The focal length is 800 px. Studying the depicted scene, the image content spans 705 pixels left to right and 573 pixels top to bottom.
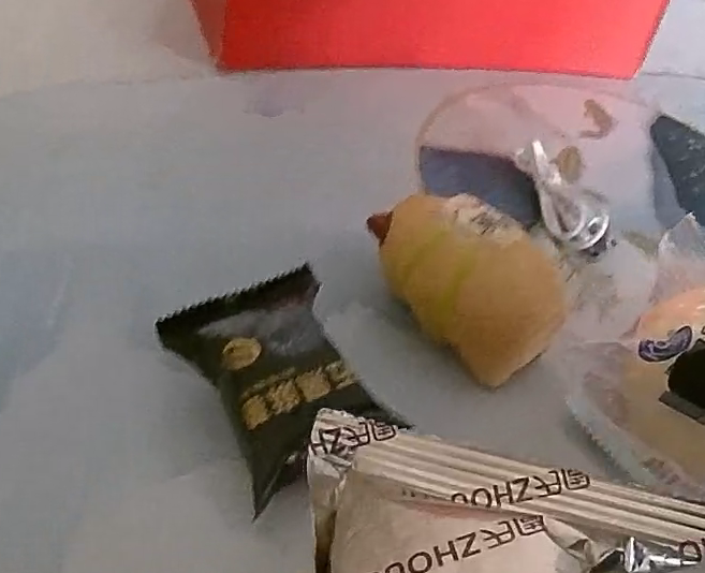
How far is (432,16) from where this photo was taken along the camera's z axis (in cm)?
42.3

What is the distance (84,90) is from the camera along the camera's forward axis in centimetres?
37.7

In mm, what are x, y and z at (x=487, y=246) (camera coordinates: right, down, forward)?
(43, -13, 261)

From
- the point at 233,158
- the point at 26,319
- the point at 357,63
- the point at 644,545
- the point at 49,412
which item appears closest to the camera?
the point at 644,545

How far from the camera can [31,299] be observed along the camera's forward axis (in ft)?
0.890

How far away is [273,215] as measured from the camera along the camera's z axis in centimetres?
32.6

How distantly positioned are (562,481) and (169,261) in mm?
191

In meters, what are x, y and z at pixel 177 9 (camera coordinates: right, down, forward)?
(-0.106, -0.167, 0.458)

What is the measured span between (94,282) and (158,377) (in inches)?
1.99

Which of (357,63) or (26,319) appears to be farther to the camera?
(357,63)

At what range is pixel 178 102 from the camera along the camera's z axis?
0.378 m

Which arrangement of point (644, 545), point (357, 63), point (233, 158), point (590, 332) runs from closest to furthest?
point (644, 545) < point (590, 332) < point (233, 158) < point (357, 63)

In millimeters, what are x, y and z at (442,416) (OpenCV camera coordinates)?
(29, 43, 263)

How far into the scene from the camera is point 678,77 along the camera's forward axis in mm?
527

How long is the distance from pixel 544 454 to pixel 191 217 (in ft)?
0.533

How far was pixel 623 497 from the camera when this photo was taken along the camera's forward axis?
0.465 ft

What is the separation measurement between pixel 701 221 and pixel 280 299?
246 mm

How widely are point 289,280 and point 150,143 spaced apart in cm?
13.1

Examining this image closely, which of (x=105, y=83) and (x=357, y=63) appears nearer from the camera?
(x=105, y=83)

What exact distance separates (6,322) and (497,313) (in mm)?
166

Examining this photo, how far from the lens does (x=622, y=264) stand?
34.7 cm

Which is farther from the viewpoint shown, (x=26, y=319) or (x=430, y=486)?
(x=26, y=319)

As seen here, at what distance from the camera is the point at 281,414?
0.733 ft
